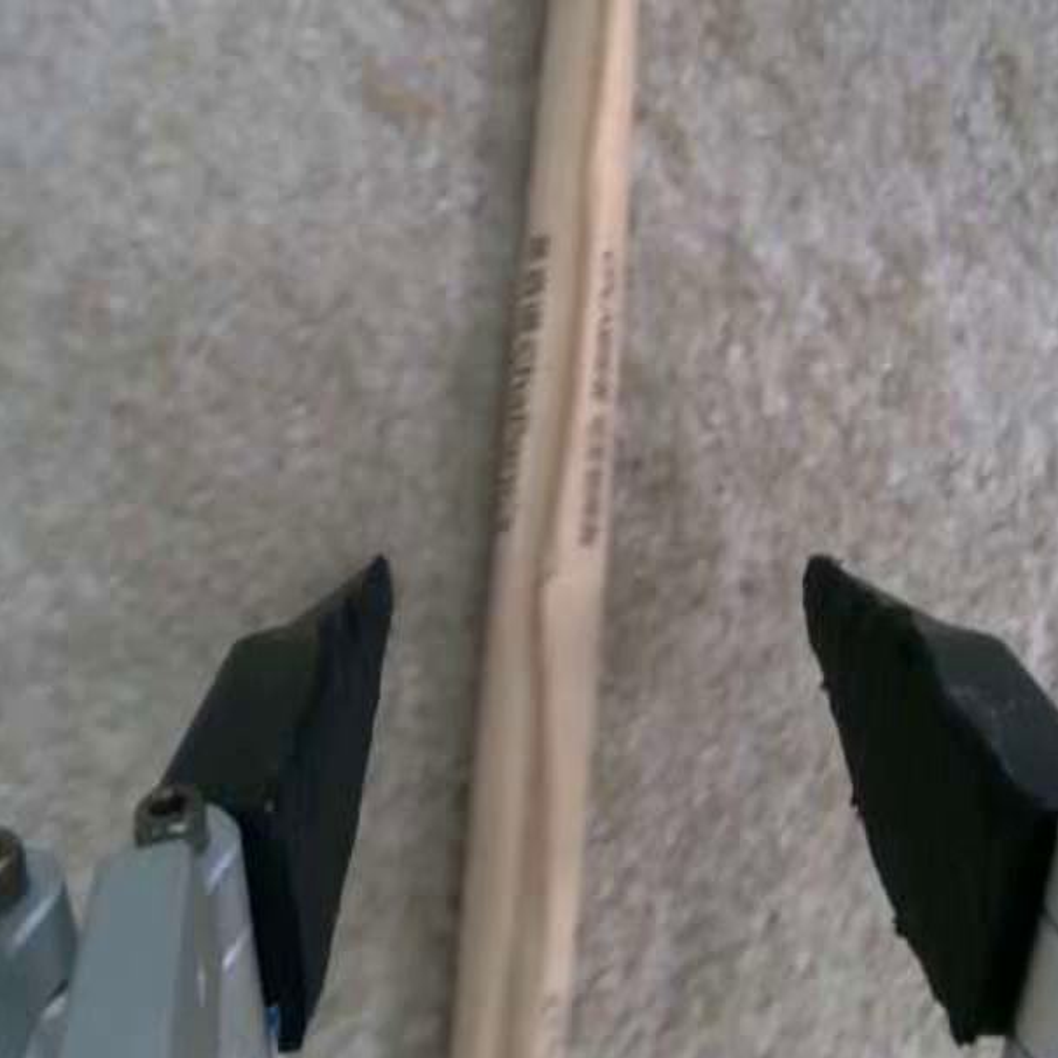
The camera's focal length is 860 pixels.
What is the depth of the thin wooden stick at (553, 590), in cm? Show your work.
Real span ≈ 1.7 cm
Edges: (489, 585), (604, 594)
Span in the image = √((604 − 489)² + (594 − 585)²) = 115 px
Depth = focal length × real span / span in the image = 860 × 1.7 / 115 = 12.7 cm
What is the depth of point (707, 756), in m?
0.131
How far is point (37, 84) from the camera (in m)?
0.124
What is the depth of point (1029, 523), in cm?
14.9
